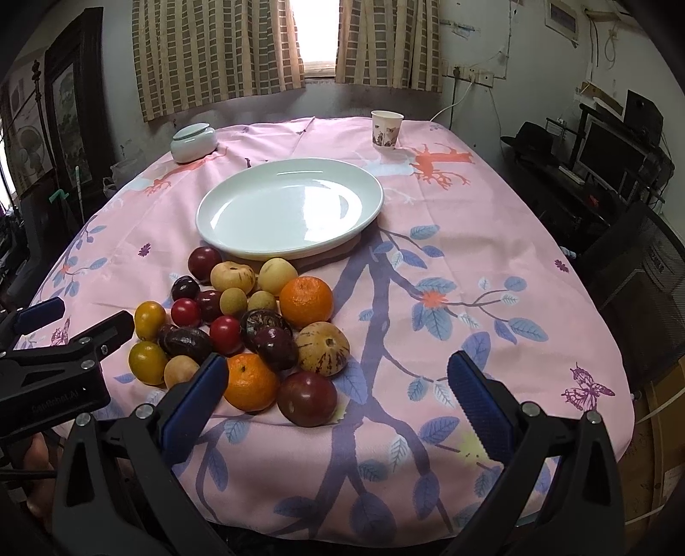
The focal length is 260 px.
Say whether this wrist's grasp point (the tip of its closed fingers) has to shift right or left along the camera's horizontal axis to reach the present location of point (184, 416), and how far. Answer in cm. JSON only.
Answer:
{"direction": "left", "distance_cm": 5.1}

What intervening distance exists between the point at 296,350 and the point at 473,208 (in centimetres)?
32.4

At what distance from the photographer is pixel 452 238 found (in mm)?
304

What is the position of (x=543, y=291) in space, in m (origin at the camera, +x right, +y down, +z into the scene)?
(0.240, 0.014, 0.240)

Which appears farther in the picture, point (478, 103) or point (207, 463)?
point (478, 103)

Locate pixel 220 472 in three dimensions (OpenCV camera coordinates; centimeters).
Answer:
(-7.7, 12.5, 12.4)

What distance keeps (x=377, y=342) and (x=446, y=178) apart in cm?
34.6

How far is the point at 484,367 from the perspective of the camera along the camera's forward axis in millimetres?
188

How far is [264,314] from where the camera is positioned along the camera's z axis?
20.7 cm

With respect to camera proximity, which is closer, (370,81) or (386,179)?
(386,179)

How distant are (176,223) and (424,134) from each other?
0.634 meters

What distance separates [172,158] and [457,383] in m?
0.848

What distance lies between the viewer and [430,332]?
220mm

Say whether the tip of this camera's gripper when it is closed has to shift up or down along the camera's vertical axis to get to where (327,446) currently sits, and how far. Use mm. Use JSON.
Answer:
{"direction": "down", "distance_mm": 67}

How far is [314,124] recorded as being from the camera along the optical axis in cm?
68.3

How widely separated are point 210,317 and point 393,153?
0.483 meters

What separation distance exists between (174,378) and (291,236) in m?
0.214

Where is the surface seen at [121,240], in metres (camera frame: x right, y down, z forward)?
(-0.381, -0.069, 0.341)

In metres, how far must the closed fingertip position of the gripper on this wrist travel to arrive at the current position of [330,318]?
0.109

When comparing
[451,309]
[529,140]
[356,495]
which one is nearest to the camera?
[356,495]

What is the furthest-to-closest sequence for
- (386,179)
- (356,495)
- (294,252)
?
(386,179) → (294,252) → (356,495)

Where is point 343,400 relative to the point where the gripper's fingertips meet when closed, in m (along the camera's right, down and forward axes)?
(0.002, 0.055, 0.055)

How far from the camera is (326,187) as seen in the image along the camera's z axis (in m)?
0.400

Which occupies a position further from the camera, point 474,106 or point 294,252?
point 474,106

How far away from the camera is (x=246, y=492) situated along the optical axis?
11.8cm

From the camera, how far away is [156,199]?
0.431m

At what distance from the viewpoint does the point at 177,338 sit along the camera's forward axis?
0.576 feet
